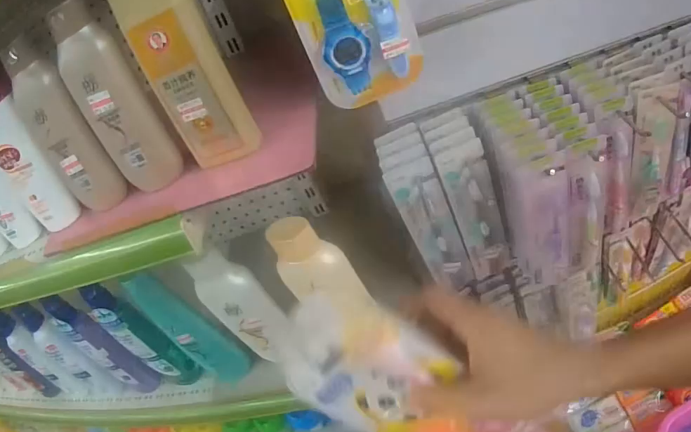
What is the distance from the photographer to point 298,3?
30.1 cm

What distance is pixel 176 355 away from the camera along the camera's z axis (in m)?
0.573

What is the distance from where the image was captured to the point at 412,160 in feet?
1.489

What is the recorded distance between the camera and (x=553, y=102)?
1.384ft

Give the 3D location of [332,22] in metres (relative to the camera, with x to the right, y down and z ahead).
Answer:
(-0.012, -0.145, 0.307)

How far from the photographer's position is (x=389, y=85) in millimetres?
353

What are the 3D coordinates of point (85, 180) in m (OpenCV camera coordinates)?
(-0.242, -0.018, 0.352)

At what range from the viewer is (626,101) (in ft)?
1.275

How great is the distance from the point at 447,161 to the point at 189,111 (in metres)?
0.260

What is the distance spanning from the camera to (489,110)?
17.96 inches

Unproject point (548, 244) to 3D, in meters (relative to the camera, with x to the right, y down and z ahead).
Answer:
(0.227, 0.040, 0.458)

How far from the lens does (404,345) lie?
27.2cm

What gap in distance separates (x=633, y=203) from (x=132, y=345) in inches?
28.63

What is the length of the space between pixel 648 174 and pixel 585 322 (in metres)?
0.287

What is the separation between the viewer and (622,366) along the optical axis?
225 mm
